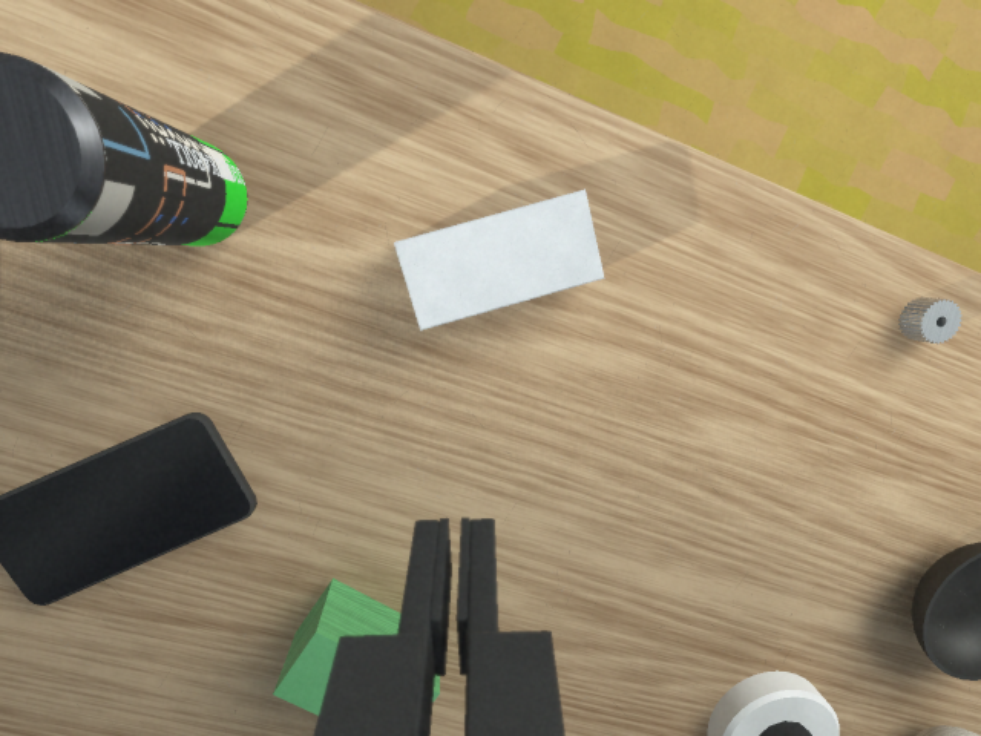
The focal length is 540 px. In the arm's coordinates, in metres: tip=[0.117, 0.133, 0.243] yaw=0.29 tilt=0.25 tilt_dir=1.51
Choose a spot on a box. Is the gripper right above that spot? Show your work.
Box: at (500, 259)
Where the gripper would land: (446, 392)
Error right in the image ≈ 0.030 m
Error up in the image ≈ 0.078 m
Image right, in the arm's axes = (cos(yaw), sin(yaw)) = (cos(0.29), sin(0.29)) = (0.958, 0.286)
Image up, in the arm's axes = (-sin(yaw), cos(yaw)) = (-0.286, 0.958)
Move = error right × image right + error up × image up = 0.030 × (0.958, 0.286) + 0.078 × (-0.286, 0.958) = (0.006, 0.083) m
Goal = tip + move = (0.117, 0.133) + (0.006, 0.083) = (0.123, 0.216) m
Distance to move = √(0.006² + 0.083²) = 0.083 m
Lined up (within 0.02 m)? 0.083 ≥ 0.02, so no
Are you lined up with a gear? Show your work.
Gear: at (929, 319)
Where the gripper would land: (446, 392)
Error right in the image ≈ 0.292 m
Error up in the image ≈ 0.035 m
Image right, in the arm's axes = (cos(yaw), sin(yaw)) = (cos(0.29), sin(0.29)) = (0.958, 0.286)
Image up, in the arm's axes = (-sin(yaw), cos(yaw)) = (-0.286, 0.958)
Move = error right × image right + error up × image up = 0.292 × (0.958, 0.286) + 0.035 × (-0.286, 0.958) = (0.270, 0.117) m
Goal = tip + move = (0.117, 0.133) + (0.270, 0.117) = (0.387, 0.250) m
Distance to move = √(0.270² + 0.117²) = 0.294 m
Lined up (within 0.02 m)? 0.294 ≥ 0.02, so no
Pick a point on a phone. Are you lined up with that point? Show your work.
Phone: at (121, 508)
Where the gripper would land: (446, 392)
Error right in the image ≈ -0.188 m
Error up in the image ≈ -0.057 m
Image right, in the arm's axes = (cos(yaw), sin(yaw)) = (cos(0.29), sin(0.29)) = (0.958, 0.286)
Image up, in the arm's axes = (-sin(yaw), cos(yaw)) = (-0.286, 0.958)
Move = error right × image right + error up × image up = -0.188 × (0.958, 0.286) + (-0.057) × (-0.286, 0.958) = (-0.164, -0.108) m
Goal = tip + move = (0.117, 0.133) + (-0.164, -0.108) = (-0.047, 0.025) m
Distance to move = √((-0.164)² + (-0.108)²) = 0.196 m
Lined up (within 0.02 m)? 0.196 ≥ 0.02, so no
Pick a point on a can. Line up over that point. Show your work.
Can: at (104, 169)
Where the gripper would land: (446, 392)
Error right in the image ≈ -0.101 m
Error up in the image ≈ 0.109 m
Image right, in the arm's axes = (cos(yaw), sin(yaw)) = (cos(0.29), sin(0.29)) = (0.958, 0.286)
Image up, in the arm's axes = (-sin(yaw), cos(yaw)) = (-0.286, 0.958)
Move = error right × image right + error up × image up = -0.101 × (0.958, 0.286) + 0.109 × (-0.286, 0.958) = (-0.128, 0.076) m
Goal = tip + move = (0.117, 0.133) + (-0.128, 0.076) = (-0.011, 0.209) m
Distance to move = √((-0.128)² + 0.076²) = 0.149 m
Lined up before moving (within 0.02 m)? 0.149 ≥ 0.02, so no
